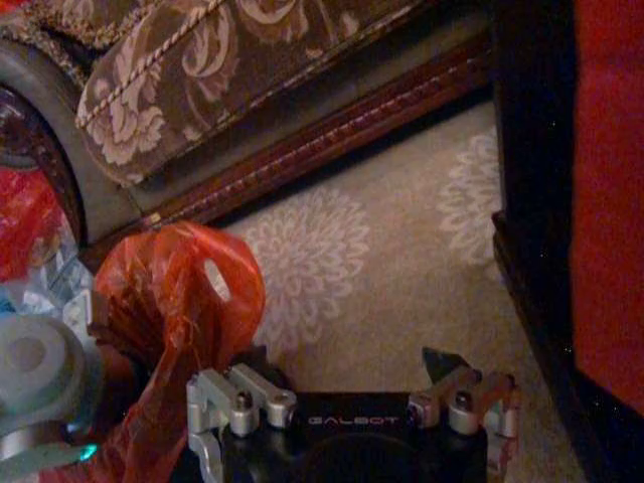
How far back from the lens is the bag at (176, 291) (inches)? Tell me briefly.

16.0 inches or so.

how far away is the bag at (176, 291) from the spot at pixel (361, 208)
Report lengths in inches. Tell me briefly.

20.2 inches

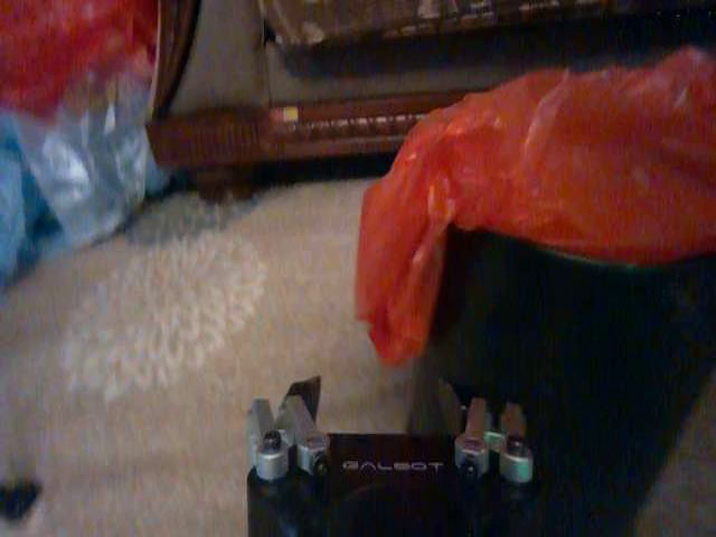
How far back from the lens is the spot at pixel (94, 374) (inches)? Tell me briefly.

20.2 inches or so.

how far away is the spot at pixel (162, 339) from the spot at pixel (535, 27)
Report lengths in inches. Tell me briefly.

29.9 inches

